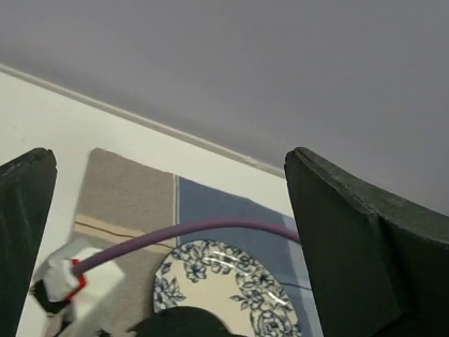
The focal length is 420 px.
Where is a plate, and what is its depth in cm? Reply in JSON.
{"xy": [211, 275], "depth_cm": 57.7}
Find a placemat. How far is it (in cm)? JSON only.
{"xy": [131, 199], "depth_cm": 62.2}
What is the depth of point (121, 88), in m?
0.77
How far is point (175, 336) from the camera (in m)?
0.22
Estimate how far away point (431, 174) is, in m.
0.89
